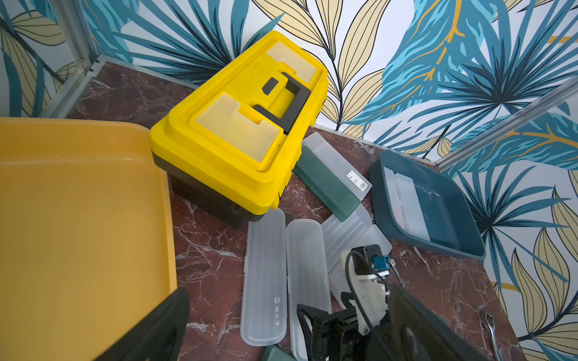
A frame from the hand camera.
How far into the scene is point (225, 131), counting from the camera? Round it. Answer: Roughly 26 cm.
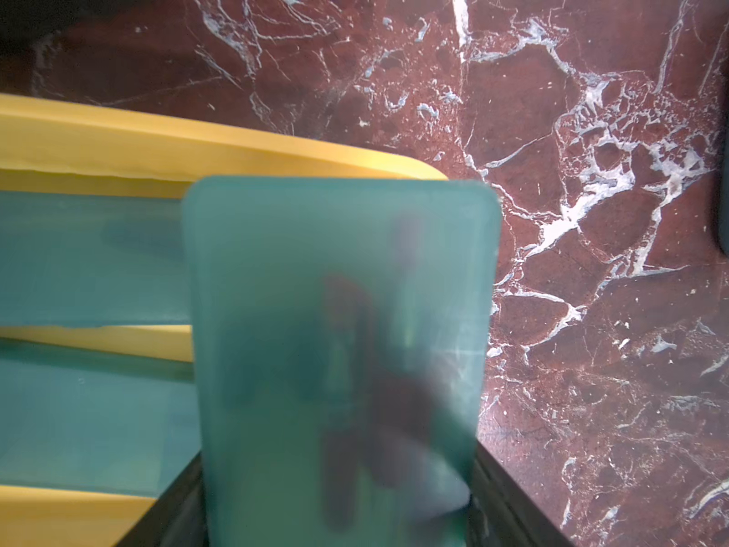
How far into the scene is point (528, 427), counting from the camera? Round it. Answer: Roughly 26 cm.
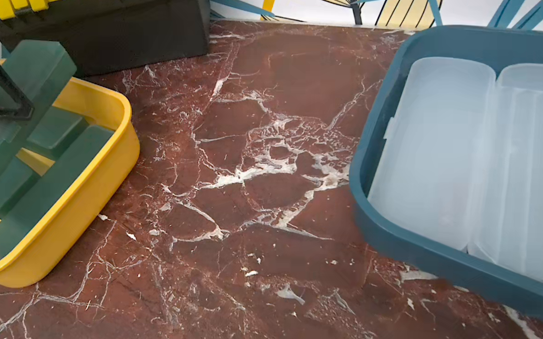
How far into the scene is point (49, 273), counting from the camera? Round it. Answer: Roughly 30 cm.
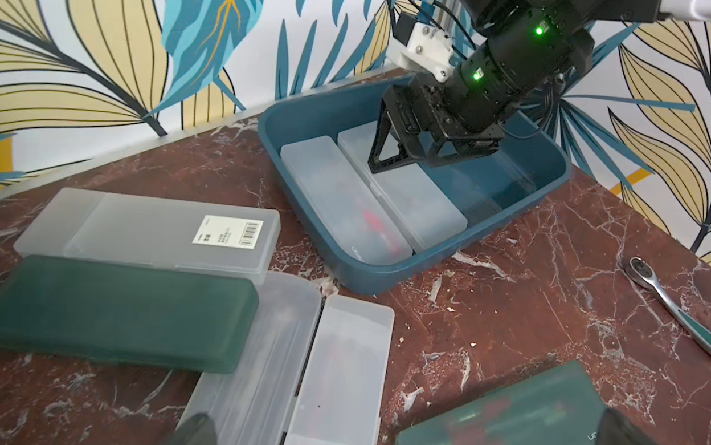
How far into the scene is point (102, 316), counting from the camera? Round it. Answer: Roughly 33 cm.
